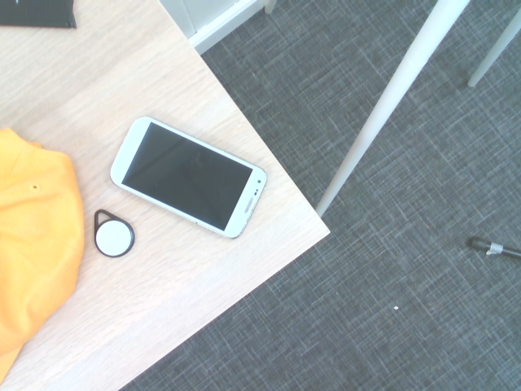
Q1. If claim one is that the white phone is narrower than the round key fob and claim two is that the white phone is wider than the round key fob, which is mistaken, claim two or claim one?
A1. claim one

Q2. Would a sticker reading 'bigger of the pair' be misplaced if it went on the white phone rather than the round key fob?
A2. no

